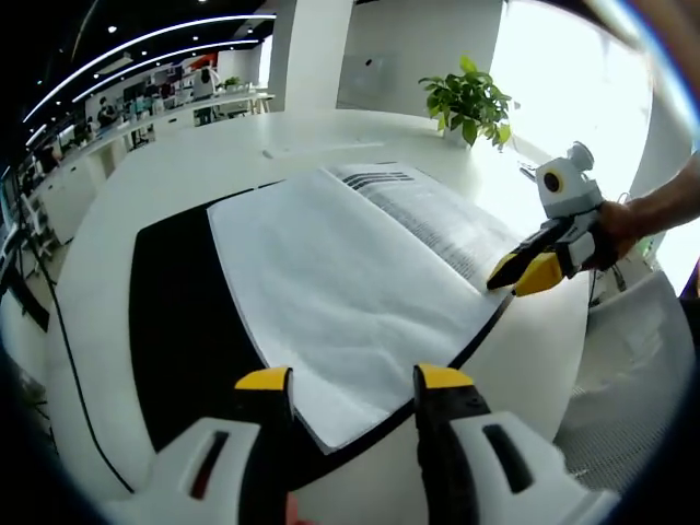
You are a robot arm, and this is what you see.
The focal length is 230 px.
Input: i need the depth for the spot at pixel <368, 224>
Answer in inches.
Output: 9.8
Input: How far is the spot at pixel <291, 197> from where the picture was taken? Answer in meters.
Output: 0.280
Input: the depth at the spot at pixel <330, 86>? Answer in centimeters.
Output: 231.0
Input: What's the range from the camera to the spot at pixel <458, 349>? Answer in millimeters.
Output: 158
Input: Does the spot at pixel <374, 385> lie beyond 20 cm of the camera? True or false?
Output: False
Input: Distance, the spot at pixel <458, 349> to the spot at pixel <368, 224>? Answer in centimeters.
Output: 15.7
